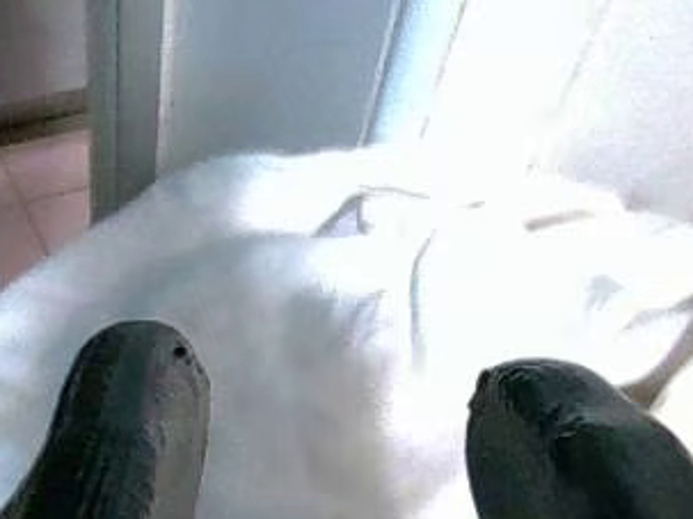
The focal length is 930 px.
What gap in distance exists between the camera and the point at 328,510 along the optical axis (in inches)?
6.61

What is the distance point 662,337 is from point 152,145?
0.682 feet

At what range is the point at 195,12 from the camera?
305mm

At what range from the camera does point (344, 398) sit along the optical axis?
176 millimetres

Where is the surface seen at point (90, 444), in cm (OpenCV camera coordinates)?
(-2.0, 1.5, 7.1)

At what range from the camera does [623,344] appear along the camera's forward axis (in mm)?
207

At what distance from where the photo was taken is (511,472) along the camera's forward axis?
90 mm

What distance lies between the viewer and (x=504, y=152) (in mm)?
245

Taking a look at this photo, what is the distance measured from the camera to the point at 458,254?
0.658ft

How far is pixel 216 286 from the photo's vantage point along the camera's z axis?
0.193m

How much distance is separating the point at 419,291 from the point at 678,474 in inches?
4.63

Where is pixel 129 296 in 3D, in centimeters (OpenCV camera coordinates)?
(-4.7, 0.8, 19.8)

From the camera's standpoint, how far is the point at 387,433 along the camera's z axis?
17.2 cm

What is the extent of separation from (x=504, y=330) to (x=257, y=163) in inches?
3.08

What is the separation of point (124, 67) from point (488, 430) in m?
0.262

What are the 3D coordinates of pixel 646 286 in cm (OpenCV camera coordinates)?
(6.7, 0.7, 21.6)
